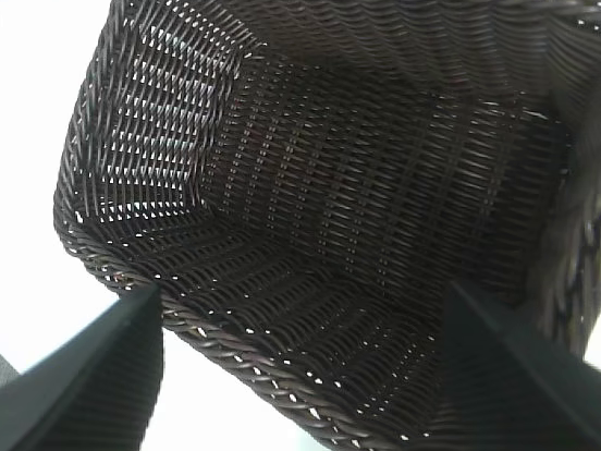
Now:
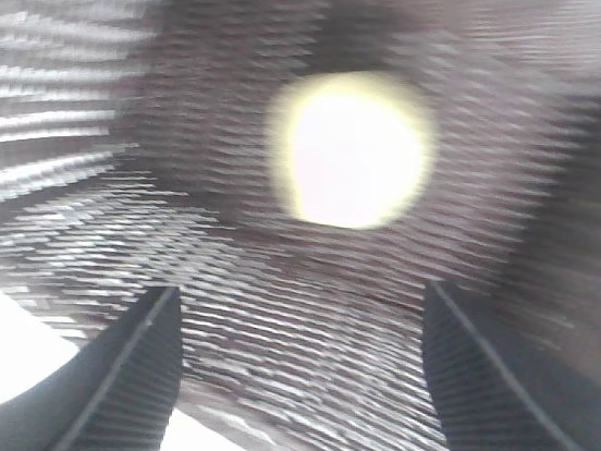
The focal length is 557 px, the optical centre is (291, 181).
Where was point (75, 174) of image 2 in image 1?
[157, 209]
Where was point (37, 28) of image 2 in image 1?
[142, 108]
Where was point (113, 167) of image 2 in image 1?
[183, 207]
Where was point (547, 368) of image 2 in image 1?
on the gripper
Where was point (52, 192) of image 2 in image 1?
[141, 217]
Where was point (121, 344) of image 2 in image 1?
on the gripper
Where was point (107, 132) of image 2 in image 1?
[181, 183]
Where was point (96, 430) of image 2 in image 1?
on the gripper
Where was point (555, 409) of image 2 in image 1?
on the gripper
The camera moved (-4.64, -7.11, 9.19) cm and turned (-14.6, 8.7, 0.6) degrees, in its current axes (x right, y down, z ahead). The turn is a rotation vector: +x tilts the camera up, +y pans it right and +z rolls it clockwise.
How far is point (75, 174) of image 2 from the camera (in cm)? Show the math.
Match in image 1: (157, 209)
Lens distortion: small
With the camera's turn undone = (157, 209) rotated by (14.6, -8.7, -0.6) degrees = (59, 65)
Shift in y = 65 - 174 = -109 px
Pixels from centre = 65 - 181 = -116 px
Depth = (focal length · move down - pixels from centre · move ahead) / shift = (557 · (-7.11) - (-116) · 9.19) / (-109) = (-3960.27 - (-1066.04)) / (-109) = -2894.23 / (-109) = 26.6 cm
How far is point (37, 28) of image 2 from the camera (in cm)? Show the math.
Match in image 1: (142, 108)
Lens distortion: small
With the camera's turn undone = (142, 108) rotated by (14.6, -8.7, -0.6) degrees = (30, -52)
Shift in y = -52 - 28 = -80 px
Pixels from centre = -52 - 181 = -233 px
Depth = (focal length · move down - pixels from centre · move ahead) / shift = (557 · (-7.11) - (-233) · 9.19) / (-80) = (-3960.27 - (-2141.27)) / (-80) = -1819 / (-80) = 22.7 cm
